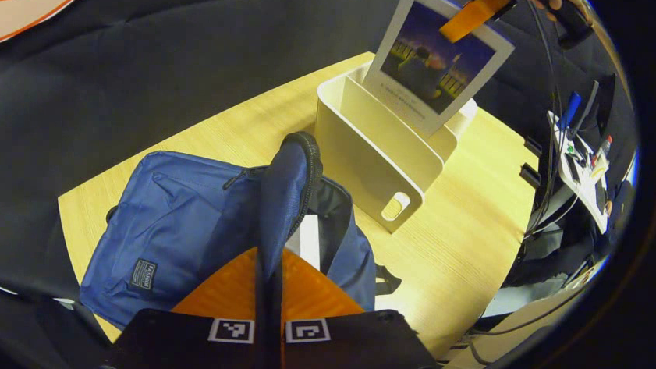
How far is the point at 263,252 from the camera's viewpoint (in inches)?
5.08

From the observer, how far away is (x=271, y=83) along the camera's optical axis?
58.5 cm

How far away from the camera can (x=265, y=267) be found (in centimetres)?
11.9

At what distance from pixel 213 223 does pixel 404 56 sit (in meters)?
0.379

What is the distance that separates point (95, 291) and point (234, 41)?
534 mm

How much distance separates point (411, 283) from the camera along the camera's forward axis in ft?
1.305

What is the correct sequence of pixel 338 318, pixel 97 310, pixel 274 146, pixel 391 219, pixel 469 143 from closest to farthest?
pixel 338 318
pixel 97 310
pixel 391 219
pixel 274 146
pixel 469 143

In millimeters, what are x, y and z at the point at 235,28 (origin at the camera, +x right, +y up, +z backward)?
(-152, 325, -350)

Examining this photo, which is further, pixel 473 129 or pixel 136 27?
pixel 473 129

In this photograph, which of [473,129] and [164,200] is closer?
[164,200]

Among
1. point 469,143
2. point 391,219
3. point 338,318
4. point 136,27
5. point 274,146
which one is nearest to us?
point 338,318

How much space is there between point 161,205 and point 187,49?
304 millimetres

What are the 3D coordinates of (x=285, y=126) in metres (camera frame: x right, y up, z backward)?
(-0.097, 0.155, -0.568)

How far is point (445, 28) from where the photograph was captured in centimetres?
23.7

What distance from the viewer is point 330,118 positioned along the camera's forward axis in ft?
1.194

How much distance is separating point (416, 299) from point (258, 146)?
18.72 inches

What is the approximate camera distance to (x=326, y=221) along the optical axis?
1.344ft

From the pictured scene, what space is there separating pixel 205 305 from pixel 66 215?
0.530 m

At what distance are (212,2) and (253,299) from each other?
44.5cm

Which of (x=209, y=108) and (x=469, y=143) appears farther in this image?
(x=469, y=143)

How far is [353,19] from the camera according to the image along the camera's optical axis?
1.915 ft

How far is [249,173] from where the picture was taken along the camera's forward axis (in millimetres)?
362

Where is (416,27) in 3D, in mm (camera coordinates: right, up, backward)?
(140, 226, -262)
